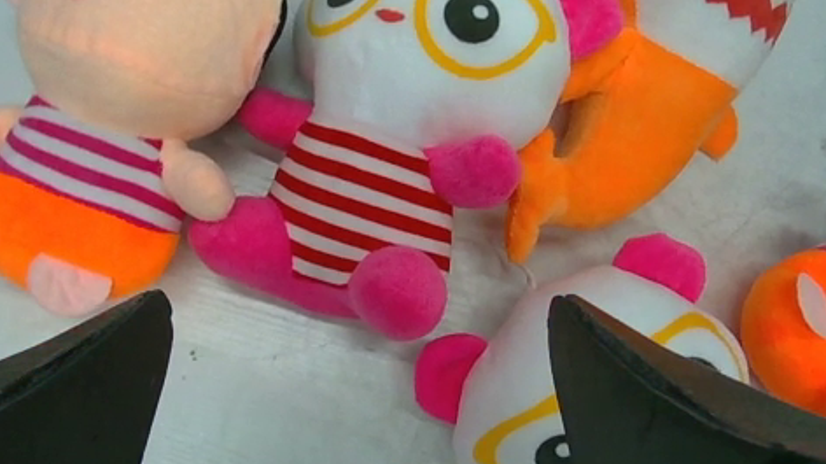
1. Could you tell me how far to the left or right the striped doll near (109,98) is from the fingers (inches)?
4.0 inches to the left
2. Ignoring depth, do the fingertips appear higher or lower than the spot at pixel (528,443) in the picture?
higher
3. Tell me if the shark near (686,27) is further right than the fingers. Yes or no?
yes
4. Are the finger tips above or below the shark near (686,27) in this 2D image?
below
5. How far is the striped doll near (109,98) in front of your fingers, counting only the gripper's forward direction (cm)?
about 11.9 centimeters
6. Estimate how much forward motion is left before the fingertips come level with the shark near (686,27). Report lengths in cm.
about 17.8 centimeters
